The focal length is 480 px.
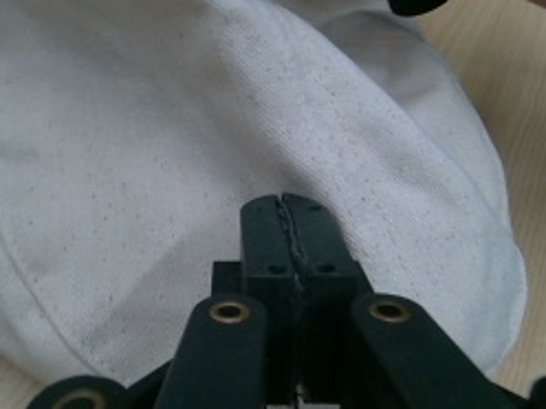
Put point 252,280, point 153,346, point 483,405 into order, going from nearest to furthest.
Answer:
point 483,405 → point 252,280 → point 153,346

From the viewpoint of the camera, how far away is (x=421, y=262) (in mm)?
114

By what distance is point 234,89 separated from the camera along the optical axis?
0.373 ft

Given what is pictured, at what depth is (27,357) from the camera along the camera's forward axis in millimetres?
96

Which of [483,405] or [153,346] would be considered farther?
[153,346]

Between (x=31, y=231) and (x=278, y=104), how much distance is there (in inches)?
2.73

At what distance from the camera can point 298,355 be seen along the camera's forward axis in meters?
0.081

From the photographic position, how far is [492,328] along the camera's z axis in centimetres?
12.0

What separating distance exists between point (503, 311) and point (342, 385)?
0.211 ft

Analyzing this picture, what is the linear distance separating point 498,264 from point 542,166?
0.089 m

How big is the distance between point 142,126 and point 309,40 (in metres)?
0.052

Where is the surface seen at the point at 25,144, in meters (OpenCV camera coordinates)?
(-0.075, -0.018, 0.137)

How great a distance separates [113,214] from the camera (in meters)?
0.124

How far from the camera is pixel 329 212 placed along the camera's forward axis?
10.4 centimetres

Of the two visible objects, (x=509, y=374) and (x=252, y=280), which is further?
(x=509, y=374)

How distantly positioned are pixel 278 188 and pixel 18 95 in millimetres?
94

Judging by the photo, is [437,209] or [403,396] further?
[437,209]

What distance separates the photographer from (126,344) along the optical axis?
0.101 m

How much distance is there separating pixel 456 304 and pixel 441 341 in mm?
52

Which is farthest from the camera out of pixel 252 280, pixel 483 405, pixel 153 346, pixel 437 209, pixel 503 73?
pixel 503 73

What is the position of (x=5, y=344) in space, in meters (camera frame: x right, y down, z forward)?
(-0.060, 0.031, 0.101)

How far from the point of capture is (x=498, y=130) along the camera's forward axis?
0.674 ft

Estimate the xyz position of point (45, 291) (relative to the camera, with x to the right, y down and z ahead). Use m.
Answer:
(-0.052, 0.020, 0.104)
